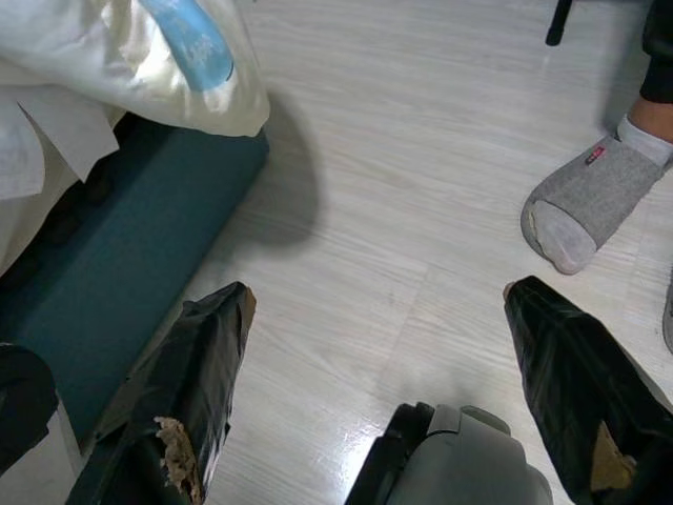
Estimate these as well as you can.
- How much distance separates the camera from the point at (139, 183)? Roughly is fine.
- About 44 cm.
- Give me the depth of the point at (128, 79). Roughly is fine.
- Looks like 26 cm.
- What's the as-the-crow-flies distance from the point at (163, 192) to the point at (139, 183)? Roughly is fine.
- Estimated: 4 cm.
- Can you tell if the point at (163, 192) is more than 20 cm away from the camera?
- Yep
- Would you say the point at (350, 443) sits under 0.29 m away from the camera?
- Nope
